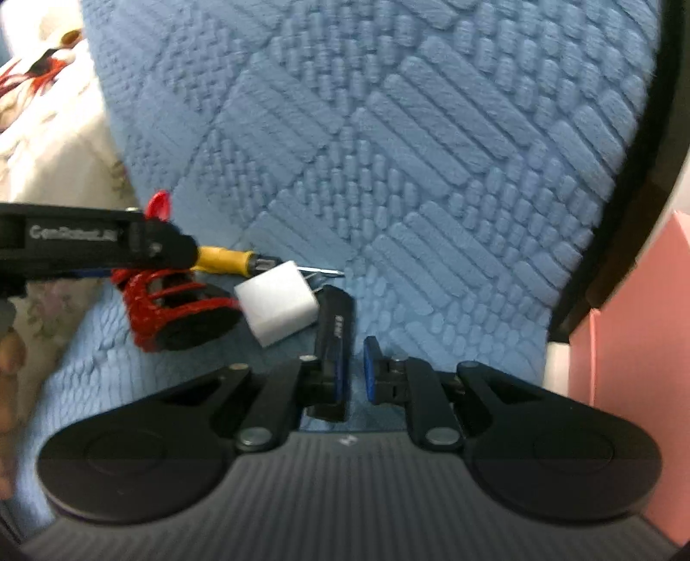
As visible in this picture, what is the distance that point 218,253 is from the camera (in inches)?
9.13

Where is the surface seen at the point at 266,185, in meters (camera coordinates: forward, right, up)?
(0.203, -0.055, 0.055)

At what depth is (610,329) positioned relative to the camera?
0.14 m

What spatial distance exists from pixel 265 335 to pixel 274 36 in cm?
17.3

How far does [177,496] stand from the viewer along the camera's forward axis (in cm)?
3.6

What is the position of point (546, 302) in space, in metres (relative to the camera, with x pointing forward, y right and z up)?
(0.184, 0.131, -0.023)

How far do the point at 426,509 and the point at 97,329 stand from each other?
301 mm

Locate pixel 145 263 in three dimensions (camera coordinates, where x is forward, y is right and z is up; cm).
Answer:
(11.5, -8.7, 0.2)

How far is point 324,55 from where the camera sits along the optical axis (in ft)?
0.44

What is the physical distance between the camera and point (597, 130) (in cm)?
10.0

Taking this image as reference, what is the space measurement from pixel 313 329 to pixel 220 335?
0.210 ft

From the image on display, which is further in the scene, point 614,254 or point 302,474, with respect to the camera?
point 614,254

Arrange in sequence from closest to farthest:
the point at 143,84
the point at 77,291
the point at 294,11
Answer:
the point at 294,11 < the point at 143,84 < the point at 77,291

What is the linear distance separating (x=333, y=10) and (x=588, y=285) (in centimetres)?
21.1

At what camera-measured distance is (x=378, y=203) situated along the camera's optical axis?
183mm

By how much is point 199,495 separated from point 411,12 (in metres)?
0.17

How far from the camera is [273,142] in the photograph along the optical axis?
18.0cm

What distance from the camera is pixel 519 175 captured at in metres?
0.14

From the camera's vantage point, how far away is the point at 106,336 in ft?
0.70

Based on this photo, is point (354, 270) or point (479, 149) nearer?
point (479, 149)

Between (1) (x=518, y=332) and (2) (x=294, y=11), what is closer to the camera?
(2) (x=294, y=11)

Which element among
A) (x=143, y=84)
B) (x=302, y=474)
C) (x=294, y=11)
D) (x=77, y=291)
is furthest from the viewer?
(x=77, y=291)

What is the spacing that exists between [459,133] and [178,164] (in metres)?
0.20
